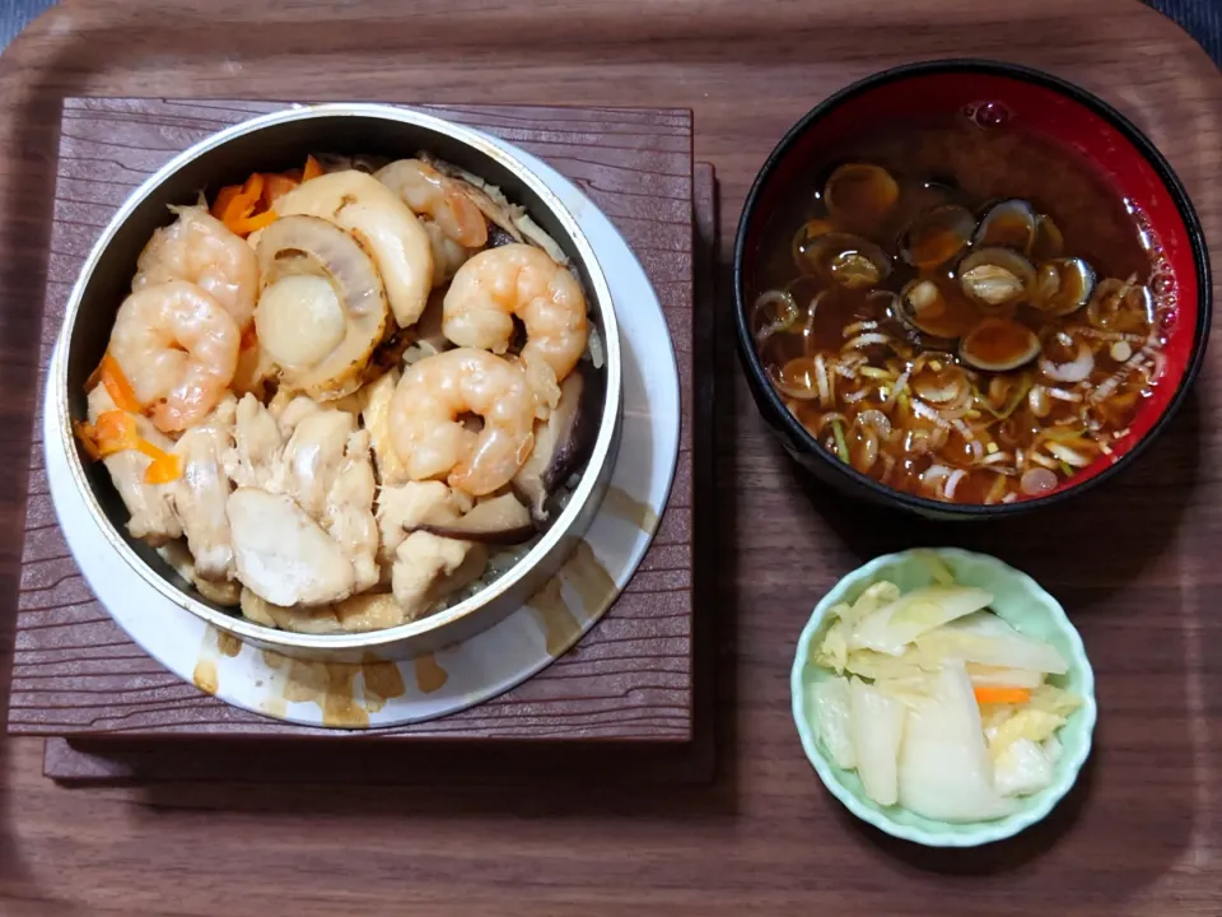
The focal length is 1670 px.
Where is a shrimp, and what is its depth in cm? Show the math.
Position in the image: (525, 301)
Endpoints: (467, 261), (574, 366)
Apparent size = sqrt((574 - 467)^2 + (366 - 261)^2) = 150 px
Actual size: about 3.7 cm
Distance = focal length * actual size / apparent size = 1670 * 3.7 / 150 = 41.2 cm
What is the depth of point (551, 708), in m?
0.44
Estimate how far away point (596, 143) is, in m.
0.46
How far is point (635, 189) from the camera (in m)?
0.46
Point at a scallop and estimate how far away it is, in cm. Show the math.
Position in the image: (318, 306)
Endpoints: (301, 215), (335, 396)
Apparent size = sqrt((335 - 301)^2 + (396 - 215)^2) = 184 px
Actual size: about 4.5 cm
Distance = focal length * actual size / apparent size = 1670 * 4.5 / 184 = 40.8 cm
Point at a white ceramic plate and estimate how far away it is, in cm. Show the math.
Position in the image: (466, 657)
Endpoints: (196, 683), (675, 418)
Apparent size = sqrt((675 - 196)^2 + (683 - 418)^2) = 547 px
Actual size: about 14.5 cm
Distance = focal length * actual size / apparent size = 1670 * 14.5 / 547 = 44.3 cm
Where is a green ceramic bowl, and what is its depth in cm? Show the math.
Position in the image: (1024, 619)
Endpoints: (919, 843), (985, 555)
Apparent size = sqrt((985 - 919)^2 + (843 - 555)^2) = 295 px
Actual size: about 8.1 cm
Distance = focal length * actual size / apparent size = 1670 * 8.1 / 295 = 45.9 cm
